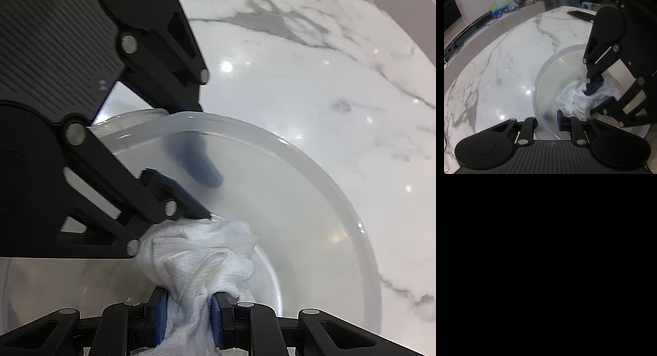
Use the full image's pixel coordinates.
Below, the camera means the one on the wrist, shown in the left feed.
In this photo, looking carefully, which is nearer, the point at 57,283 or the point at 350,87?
the point at 57,283

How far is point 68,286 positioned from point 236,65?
0.230 meters

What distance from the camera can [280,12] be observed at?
1.057ft

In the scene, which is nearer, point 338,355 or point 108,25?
point 338,355

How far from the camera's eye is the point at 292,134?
9.56 inches

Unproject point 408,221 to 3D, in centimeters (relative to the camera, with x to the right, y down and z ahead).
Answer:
(17.6, 3.3, 23.3)

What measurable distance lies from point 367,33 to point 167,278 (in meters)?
0.414

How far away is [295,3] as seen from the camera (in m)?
0.341

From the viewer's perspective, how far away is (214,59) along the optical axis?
26.5 centimetres

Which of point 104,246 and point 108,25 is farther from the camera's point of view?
point 104,246

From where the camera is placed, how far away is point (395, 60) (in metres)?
0.337

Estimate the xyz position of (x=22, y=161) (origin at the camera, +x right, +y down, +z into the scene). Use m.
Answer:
(-0.050, -0.006, 0.065)

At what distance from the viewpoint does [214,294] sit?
122 mm

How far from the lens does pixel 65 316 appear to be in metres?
0.079

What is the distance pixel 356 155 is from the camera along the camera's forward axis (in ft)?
0.814

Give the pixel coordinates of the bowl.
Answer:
(331, 197)

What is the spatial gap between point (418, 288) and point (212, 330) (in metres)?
0.210
